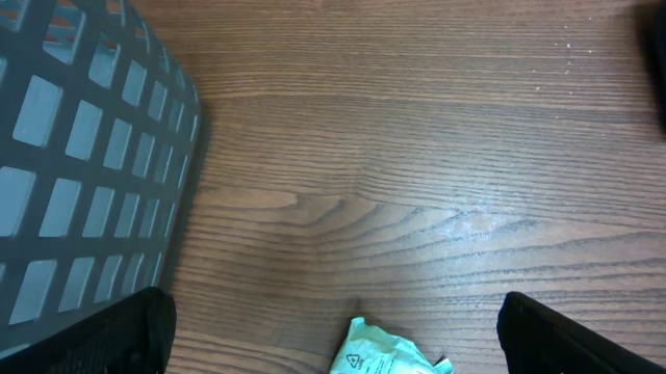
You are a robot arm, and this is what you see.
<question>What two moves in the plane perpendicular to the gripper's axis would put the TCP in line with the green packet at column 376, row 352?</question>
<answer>3.0 centimetres to the right and 13.3 centimetres down</answer>
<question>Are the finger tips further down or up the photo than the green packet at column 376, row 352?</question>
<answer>up</answer>
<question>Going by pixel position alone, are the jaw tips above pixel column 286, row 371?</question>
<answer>yes</answer>
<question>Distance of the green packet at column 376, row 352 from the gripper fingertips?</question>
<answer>16.2 centimetres</answer>
